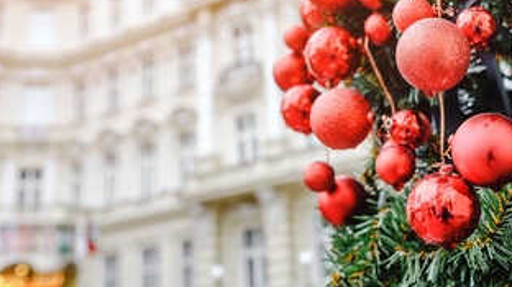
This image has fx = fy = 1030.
check: width of the glittery red bauble at (443, 209) < 20 centimeters?
Yes
At what distance from the camera does the glittery red bauble at (443, 209) appear?
Maybe 105.1 centimeters.
